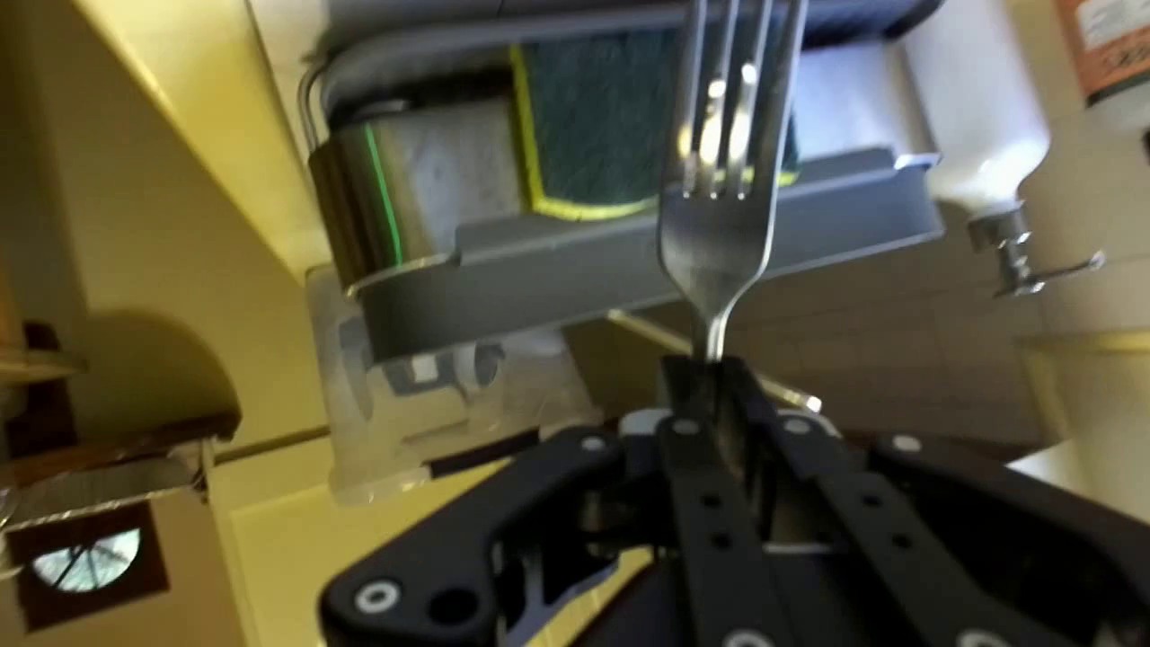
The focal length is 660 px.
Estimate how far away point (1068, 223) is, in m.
0.475
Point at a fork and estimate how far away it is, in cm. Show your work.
Location: (720, 196)
Endpoints: (664, 168), (777, 185)
Apparent span = sqrt((777 - 664)**2 + (185 - 168)**2) = 114 px
True span ~ 2.6 cm
Distance from the camera = focal length * true span / apparent span = 660 * 2.6 / 114 = 15.1 cm
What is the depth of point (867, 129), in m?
0.332
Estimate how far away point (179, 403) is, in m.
1.362
